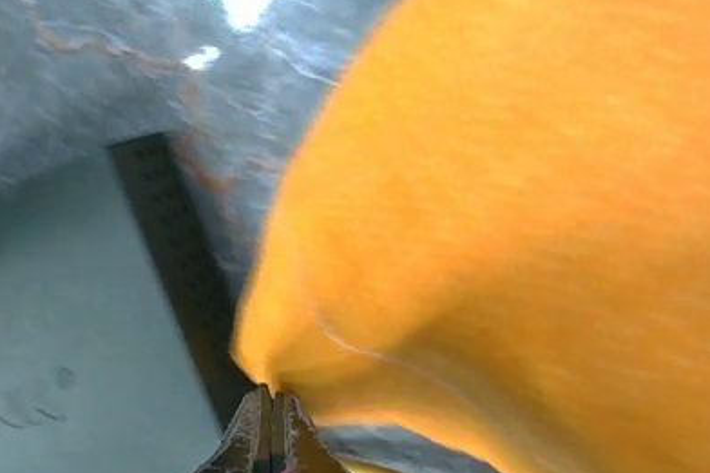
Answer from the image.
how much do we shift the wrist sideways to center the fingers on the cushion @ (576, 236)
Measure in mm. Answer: right 53
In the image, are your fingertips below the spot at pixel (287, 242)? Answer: yes
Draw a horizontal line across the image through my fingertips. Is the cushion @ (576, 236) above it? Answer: yes
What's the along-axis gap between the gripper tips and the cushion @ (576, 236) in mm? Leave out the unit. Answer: 9
